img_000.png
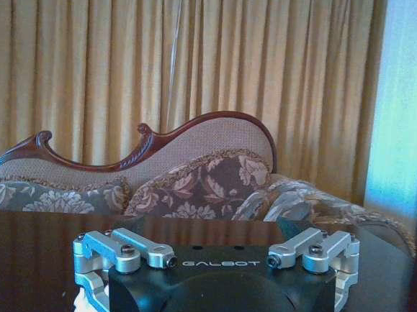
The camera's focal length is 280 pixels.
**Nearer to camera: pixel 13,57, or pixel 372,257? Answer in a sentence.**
Of the two, pixel 13,57 and pixel 372,257, the one nearest the camera is pixel 372,257.

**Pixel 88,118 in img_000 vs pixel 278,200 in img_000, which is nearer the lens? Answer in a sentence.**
From the camera's viewpoint, the closer of pixel 88,118 in img_000 and pixel 278,200 in img_000 is pixel 278,200 in img_000.

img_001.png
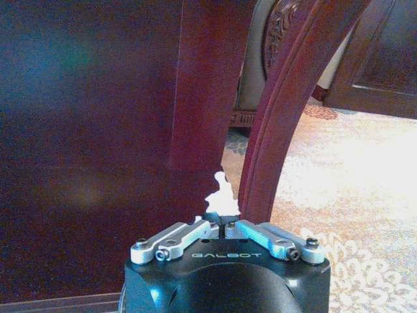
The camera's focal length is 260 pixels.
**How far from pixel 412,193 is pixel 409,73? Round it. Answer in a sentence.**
The 3D distance between pixel 409,73 and pixel 412,193 comes to 101 centimetres.

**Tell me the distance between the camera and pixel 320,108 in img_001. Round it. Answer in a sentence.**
The depth of pixel 320,108 in img_001 is 175 centimetres.

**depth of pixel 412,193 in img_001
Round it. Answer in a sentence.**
Pixel 412,193 in img_001 has a depth from the camera of 108 centimetres.

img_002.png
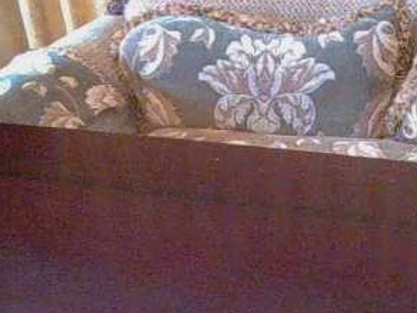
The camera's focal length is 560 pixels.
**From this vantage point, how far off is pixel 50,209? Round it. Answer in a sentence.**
From the viewpoint of this photo, pixel 50,209 is 34 centimetres away.

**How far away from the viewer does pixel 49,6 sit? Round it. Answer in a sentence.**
In this image, the depth of pixel 49,6 is roughly 235 centimetres.

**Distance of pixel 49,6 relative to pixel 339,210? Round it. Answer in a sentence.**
The vector from pixel 339,210 to pixel 49,6 has a length of 224 centimetres.

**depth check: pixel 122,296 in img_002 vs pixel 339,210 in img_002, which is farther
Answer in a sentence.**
Comparing pixel 122,296 in img_002 with pixel 339,210 in img_002, the object at greater depth is pixel 339,210 in img_002.

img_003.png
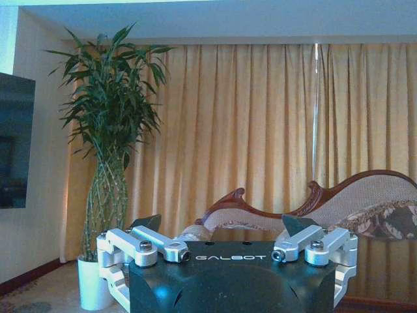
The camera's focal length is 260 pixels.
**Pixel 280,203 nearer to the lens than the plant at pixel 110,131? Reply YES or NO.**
NO

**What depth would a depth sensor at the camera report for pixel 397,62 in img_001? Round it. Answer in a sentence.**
The z-distance from the camera to pixel 397,62 in img_001 is 162 centimetres.

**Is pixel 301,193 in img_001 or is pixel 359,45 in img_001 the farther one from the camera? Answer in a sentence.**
Between pixel 301,193 in img_001 and pixel 359,45 in img_001, the object deeper in the scene is pixel 359,45 in img_001.

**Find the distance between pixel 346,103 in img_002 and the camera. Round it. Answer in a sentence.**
The depth of pixel 346,103 in img_002 is 128 centimetres.

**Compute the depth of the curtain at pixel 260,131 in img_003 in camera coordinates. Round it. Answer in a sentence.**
The estimated depth of the curtain at pixel 260,131 in img_003 from the camera is 250 centimetres.

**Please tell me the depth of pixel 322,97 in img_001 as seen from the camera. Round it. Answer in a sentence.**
The picture puts pixel 322,97 in img_001 at a depth of 182 centimetres.

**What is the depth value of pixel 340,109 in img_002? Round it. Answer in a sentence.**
From the lens, pixel 340,109 in img_002 is about 128 centimetres away.

